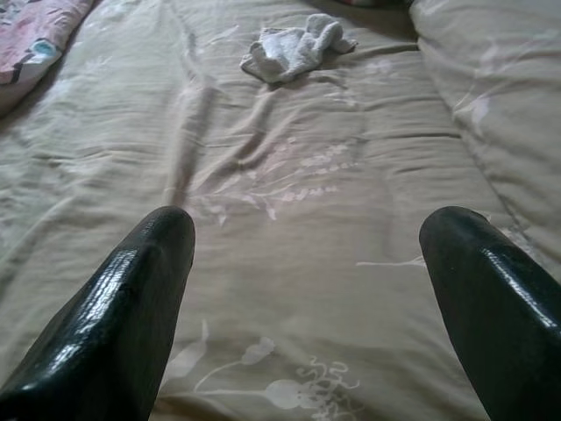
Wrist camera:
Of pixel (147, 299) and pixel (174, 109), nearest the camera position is pixel (147, 299).
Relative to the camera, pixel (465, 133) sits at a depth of 41.1 cm.
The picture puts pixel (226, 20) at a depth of 68.5 cm.
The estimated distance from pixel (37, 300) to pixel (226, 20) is 58.6 cm.
